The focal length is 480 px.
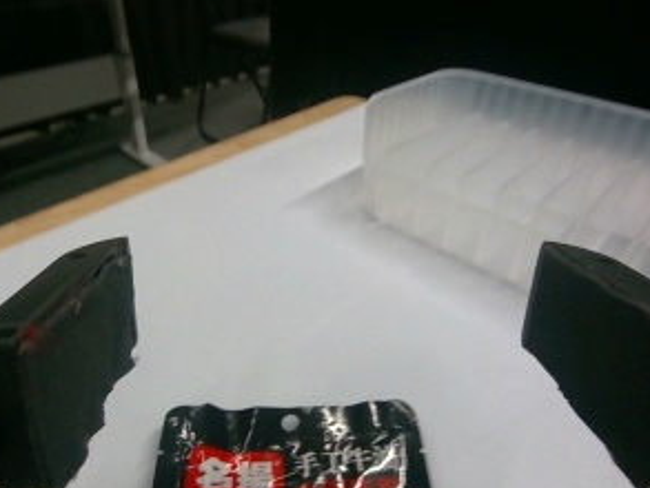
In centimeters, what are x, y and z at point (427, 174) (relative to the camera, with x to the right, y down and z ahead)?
(7.0, -4.8, 34.1)

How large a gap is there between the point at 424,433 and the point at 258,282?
0.144 m

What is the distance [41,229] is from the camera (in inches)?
15.16

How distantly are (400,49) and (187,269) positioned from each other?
1.054 metres

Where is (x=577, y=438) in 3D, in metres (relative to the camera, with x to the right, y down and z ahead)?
(0.125, 0.096, 0.247)

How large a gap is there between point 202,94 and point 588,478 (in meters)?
2.088

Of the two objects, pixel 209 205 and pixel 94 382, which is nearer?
pixel 94 382

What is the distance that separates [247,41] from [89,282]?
5.582 ft

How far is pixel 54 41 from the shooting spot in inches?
67.78

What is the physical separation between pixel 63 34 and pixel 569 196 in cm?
196.9

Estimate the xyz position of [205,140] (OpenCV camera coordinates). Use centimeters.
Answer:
(-51.6, -44.3, 203.8)

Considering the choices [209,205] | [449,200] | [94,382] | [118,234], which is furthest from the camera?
[209,205]

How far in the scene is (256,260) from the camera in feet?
1.138

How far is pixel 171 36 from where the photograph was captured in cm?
226.1

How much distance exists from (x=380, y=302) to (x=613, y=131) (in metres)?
0.224

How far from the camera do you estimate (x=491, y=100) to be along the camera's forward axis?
1.399 feet

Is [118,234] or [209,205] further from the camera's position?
[209,205]

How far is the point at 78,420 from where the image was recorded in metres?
0.071

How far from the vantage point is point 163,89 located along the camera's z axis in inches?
92.88

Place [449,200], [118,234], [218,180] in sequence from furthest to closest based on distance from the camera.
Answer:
[218,180], [118,234], [449,200]

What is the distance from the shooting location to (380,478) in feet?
0.674

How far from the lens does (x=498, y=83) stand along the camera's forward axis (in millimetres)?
419
